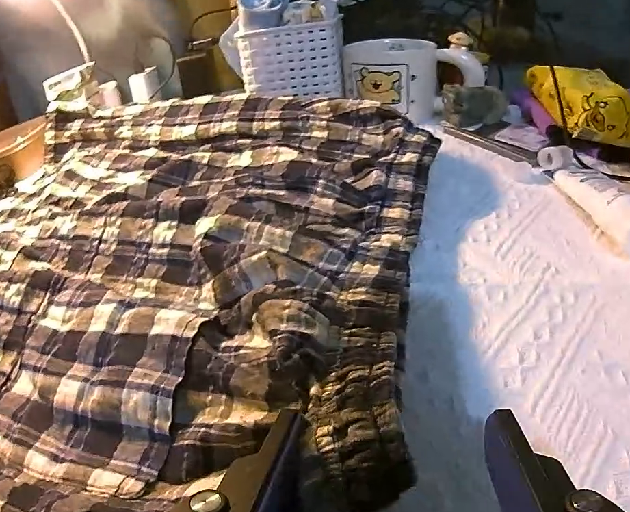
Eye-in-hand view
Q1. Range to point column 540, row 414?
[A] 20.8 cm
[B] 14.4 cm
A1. B

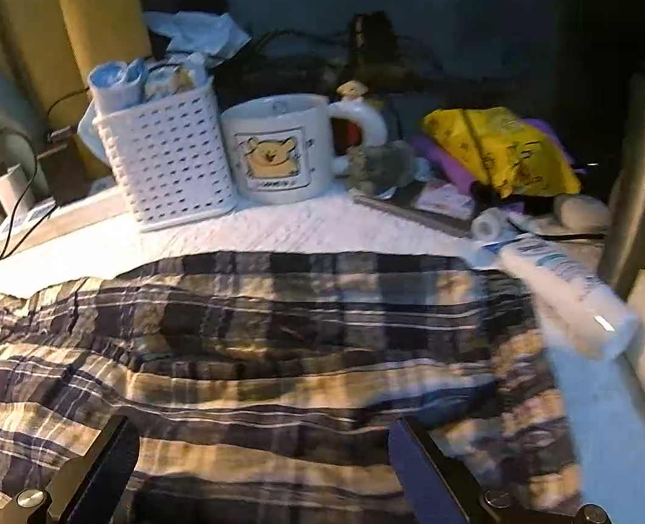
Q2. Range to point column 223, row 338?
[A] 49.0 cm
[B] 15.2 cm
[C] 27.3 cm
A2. B

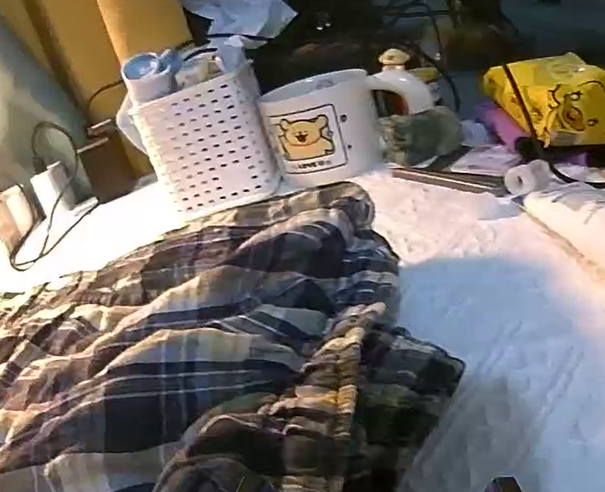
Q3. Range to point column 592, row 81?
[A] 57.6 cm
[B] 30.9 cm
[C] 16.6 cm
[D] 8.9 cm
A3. B

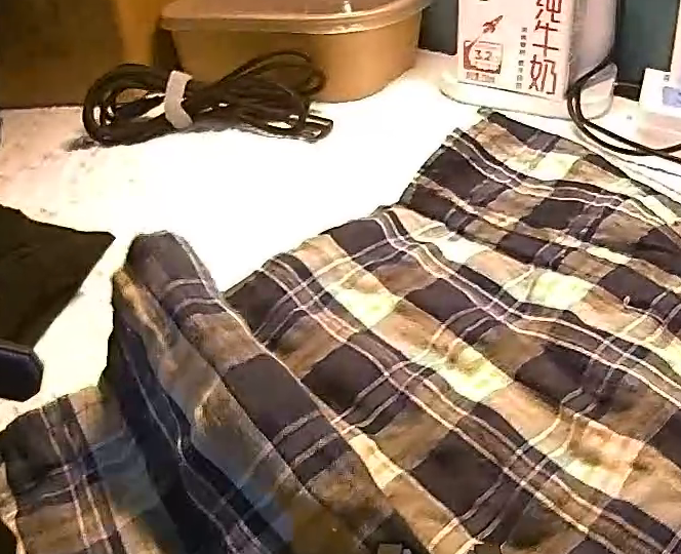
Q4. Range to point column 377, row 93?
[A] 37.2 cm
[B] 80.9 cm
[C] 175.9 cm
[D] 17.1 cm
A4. A

